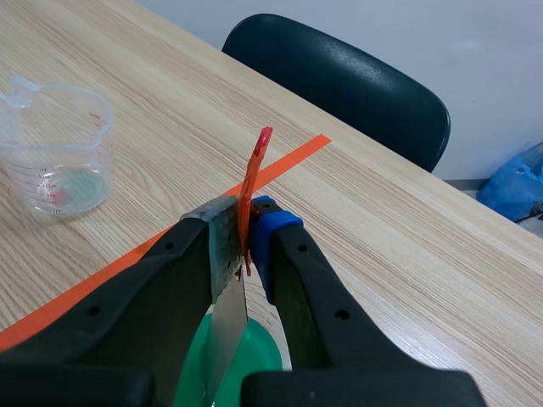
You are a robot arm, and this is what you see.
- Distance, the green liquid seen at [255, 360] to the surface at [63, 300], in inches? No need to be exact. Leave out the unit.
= 6
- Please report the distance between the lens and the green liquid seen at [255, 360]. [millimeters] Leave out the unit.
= 237
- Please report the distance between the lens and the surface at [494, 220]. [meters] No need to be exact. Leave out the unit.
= 0.44
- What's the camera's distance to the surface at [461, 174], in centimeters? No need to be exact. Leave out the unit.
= 163
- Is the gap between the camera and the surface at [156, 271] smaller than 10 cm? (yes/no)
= yes
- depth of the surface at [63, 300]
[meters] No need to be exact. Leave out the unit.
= 0.25
